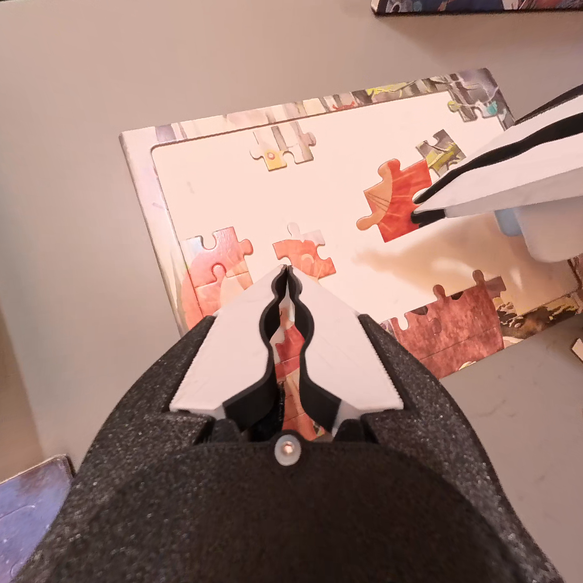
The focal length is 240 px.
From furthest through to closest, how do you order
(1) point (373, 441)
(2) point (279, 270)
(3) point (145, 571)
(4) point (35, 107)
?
(4) point (35, 107) > (2) point (279, 270) > (1) point (373, 441) > (3) point (145, 571)

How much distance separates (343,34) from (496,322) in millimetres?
252

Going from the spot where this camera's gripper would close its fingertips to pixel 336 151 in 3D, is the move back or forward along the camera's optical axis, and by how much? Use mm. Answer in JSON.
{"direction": "forward", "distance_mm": 24}

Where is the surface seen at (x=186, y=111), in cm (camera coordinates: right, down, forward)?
(-7.1, -12.1, 16.5)

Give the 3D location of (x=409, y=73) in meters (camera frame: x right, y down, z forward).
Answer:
(0.096, -0.178, 0.199)

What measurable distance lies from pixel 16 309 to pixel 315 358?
6.47 inches

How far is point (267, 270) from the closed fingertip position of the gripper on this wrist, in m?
0.02

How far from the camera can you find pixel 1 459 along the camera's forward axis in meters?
0.12

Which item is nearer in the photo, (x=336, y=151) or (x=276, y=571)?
(x=276, y=571)

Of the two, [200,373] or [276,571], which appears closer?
[276,571]

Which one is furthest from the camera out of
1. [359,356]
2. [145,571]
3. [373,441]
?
[359,356]

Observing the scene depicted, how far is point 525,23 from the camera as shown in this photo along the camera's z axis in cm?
23.0

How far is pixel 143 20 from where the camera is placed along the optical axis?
17.1cm

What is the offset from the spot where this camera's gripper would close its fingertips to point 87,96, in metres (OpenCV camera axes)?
(-0.130, -0.110, 0.004)

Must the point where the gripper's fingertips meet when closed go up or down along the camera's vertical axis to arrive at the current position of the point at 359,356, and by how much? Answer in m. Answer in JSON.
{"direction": "down", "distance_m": 0.035}

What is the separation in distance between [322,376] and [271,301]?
0.133 ft

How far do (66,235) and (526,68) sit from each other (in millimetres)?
388

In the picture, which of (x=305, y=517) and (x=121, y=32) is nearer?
(x=305, y=517)

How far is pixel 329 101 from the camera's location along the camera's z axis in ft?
0.60

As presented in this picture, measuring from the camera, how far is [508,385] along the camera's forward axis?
0.547ft

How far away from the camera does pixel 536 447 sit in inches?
6.38

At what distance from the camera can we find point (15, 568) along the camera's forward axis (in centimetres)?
11.0

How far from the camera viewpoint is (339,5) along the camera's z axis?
200 millimetres

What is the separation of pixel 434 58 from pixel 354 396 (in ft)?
0.93

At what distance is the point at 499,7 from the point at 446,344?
0.31m

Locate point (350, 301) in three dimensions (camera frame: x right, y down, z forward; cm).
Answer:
(3.9, 0.7, 16.0)

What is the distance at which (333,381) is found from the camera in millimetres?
70
